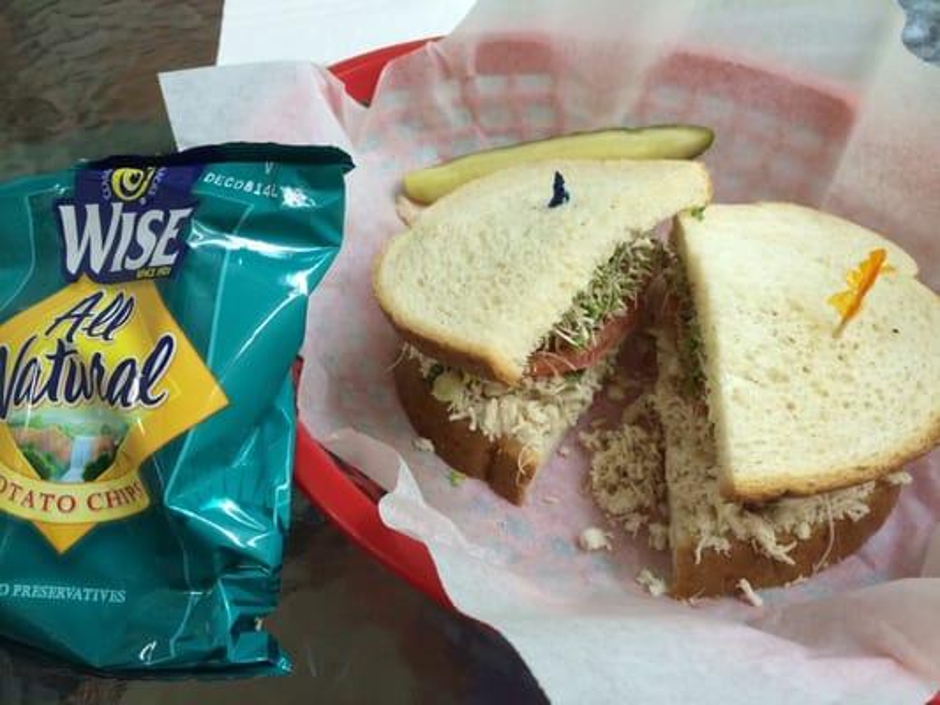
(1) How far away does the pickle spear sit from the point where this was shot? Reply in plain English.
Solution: It's about 55.3 cm away.
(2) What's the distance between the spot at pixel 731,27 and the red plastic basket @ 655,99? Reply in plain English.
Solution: Looks like 3.8 cm.
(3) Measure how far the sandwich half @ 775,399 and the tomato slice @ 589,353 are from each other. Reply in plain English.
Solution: The distance is about 6.3 cm.
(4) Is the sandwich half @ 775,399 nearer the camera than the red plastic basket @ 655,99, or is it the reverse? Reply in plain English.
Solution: Closer: the sandwich half
